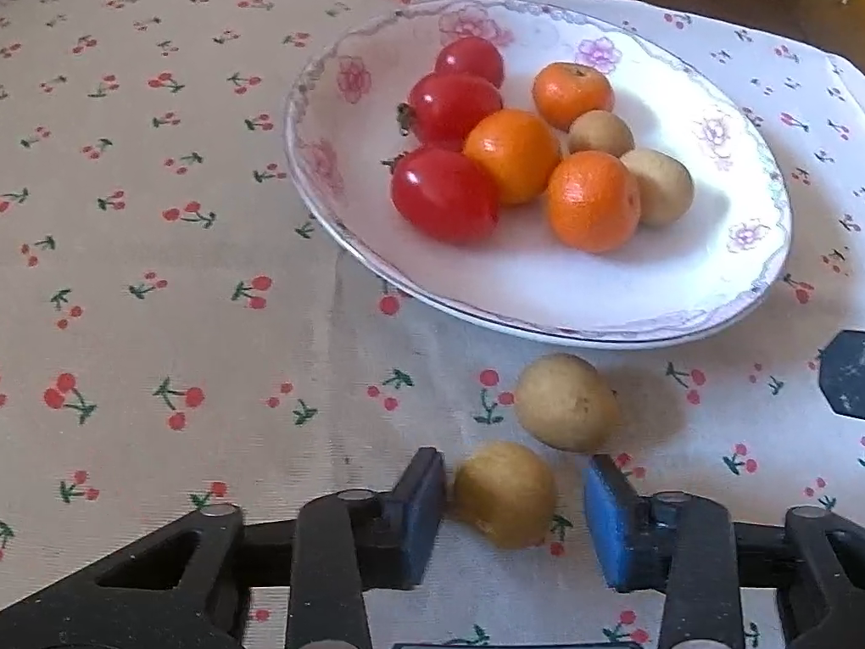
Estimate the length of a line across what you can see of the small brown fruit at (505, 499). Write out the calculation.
True size: about 2.9 cm
Edges: (505, 441), (505, 549)
Size in the image = 549 - 441 = 108 px
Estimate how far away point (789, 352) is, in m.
0.227
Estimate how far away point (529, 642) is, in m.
0.153
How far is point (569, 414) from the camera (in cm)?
16.9
